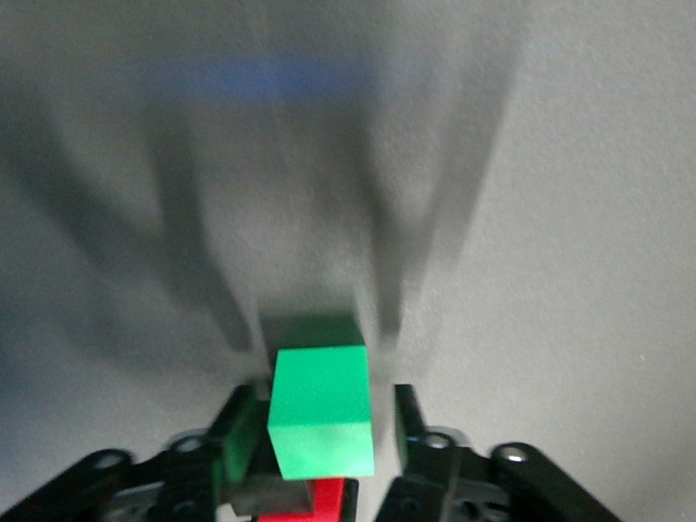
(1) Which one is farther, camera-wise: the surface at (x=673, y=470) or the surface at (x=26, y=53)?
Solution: The surface at (x=673, y=470)
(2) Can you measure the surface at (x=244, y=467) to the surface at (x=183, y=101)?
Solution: 0.118 metres
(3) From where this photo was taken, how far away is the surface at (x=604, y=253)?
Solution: 0.141 metres
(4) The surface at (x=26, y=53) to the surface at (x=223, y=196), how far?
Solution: 0.057 metres
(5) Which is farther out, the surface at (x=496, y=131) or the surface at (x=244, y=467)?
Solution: The surface at (x=244, y=467)
